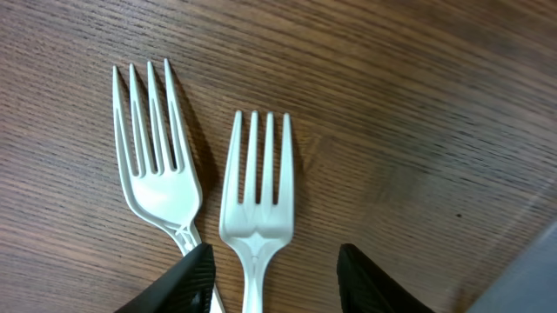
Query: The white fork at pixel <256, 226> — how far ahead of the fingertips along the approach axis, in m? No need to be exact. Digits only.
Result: 0.02
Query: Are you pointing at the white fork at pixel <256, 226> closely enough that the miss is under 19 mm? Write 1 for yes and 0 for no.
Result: 1
